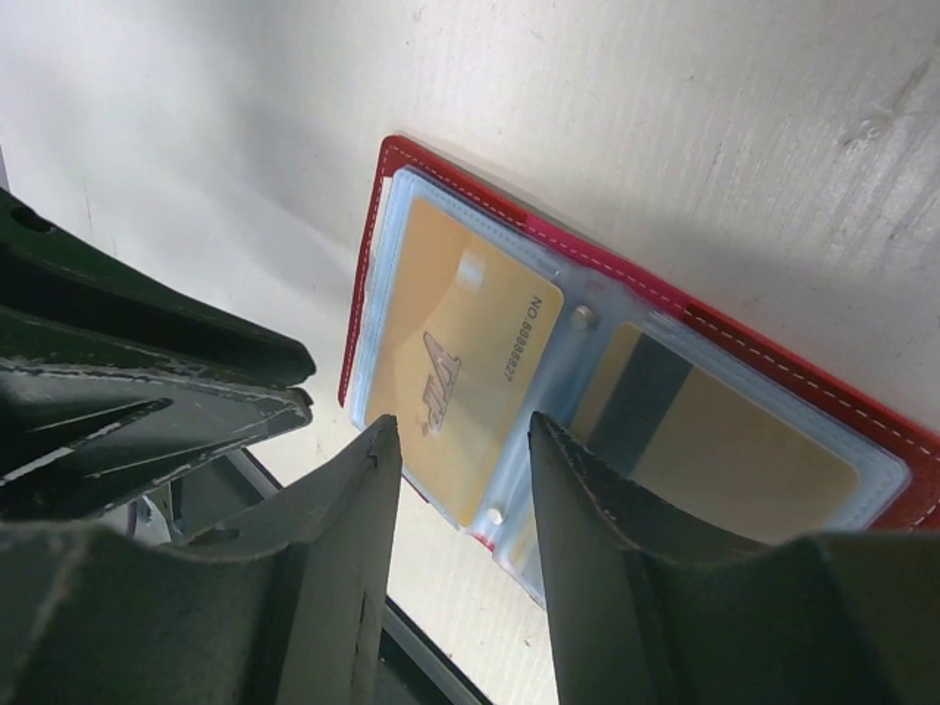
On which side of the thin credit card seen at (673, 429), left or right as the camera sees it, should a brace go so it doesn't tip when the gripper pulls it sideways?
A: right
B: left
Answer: B: left
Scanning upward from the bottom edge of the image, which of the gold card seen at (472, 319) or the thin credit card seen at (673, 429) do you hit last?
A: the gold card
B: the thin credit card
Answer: A: the gold card
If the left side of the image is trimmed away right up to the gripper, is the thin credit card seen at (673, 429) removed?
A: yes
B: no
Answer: B: no
